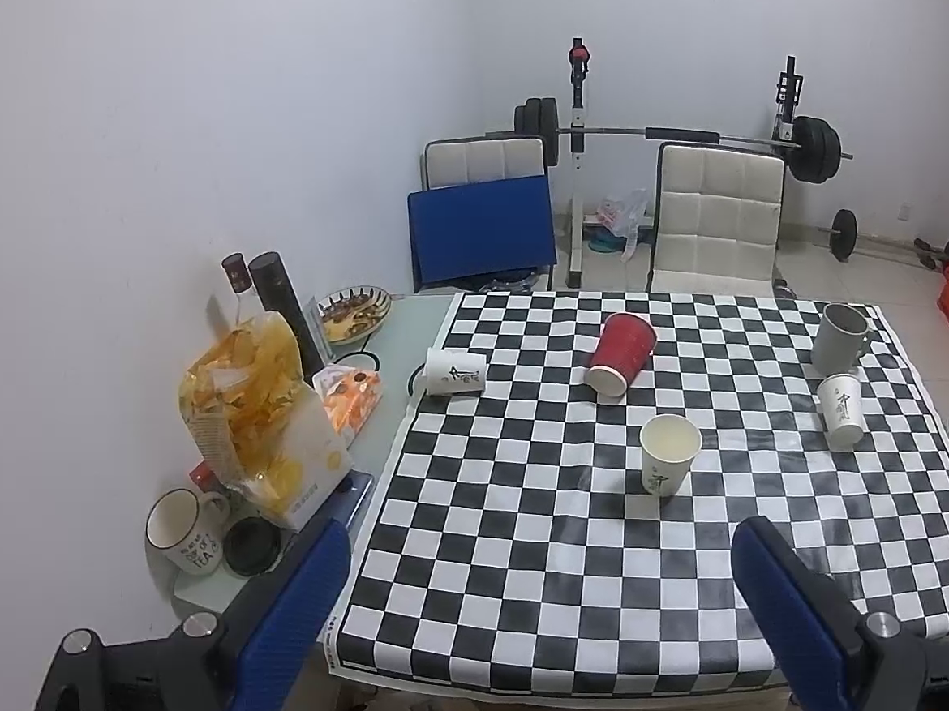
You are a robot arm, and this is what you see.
Query: What would you say the width of the white paper cup at (667, 454) is?
Result: The white paper cup at (667, 454) is approximately 6.7 cm in width.
Query: 5 cm: is the red cup at (621, 347) wider than that? Reply YES or NO.
Result: YES
Query: Farther one, the plate at (354, 314) or the white mug at (183, 541)?
Result: Of the plate at (354, 314) and the white mug at (183, 541), the more distant from the viewpoint is the plate.
Query: Which of the grey mug at (840, 339) or the snack bag at (256, 412) is the shorter distance from the camera?
Result: Comparing how far the grey mug at (840, 339) and the snack bag at (256, 412) are from the camera, the nearer is the snack bag.
